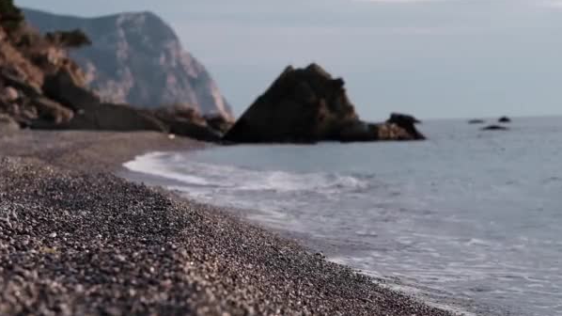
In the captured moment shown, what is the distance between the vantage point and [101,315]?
455 centimetres

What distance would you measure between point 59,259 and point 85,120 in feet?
147

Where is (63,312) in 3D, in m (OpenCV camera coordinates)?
(-1.35, 0.96, 4.50)

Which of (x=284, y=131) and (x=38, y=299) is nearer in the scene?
(x=38, y=299)

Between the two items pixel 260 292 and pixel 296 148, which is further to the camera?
pixel 296 148

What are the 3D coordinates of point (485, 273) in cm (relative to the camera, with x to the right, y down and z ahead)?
(294, 165, 1046)

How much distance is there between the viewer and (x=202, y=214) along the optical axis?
11.7 meters

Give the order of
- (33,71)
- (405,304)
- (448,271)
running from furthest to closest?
(33,71), (448,271), (405,304)

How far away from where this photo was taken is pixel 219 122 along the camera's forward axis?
71430 mm

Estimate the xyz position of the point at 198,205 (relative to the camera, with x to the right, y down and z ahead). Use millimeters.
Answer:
(-1699, 980, 15045)

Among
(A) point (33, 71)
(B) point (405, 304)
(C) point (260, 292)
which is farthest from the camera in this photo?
(A) point (33, 71)

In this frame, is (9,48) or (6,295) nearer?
(6,295)

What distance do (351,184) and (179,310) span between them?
20.0 meters

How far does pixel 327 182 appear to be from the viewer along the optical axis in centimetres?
2542

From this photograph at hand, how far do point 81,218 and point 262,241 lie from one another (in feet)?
8.65

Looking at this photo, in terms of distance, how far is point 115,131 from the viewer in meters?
50.3

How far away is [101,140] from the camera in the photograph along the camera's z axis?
35.1 m

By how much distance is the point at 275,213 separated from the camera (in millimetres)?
16140

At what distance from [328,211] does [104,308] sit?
12.6 m

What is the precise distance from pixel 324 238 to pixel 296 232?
2.12ft

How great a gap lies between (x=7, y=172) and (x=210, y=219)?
577 cm

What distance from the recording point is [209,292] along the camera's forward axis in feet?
17.0

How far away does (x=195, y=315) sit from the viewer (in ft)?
15.4
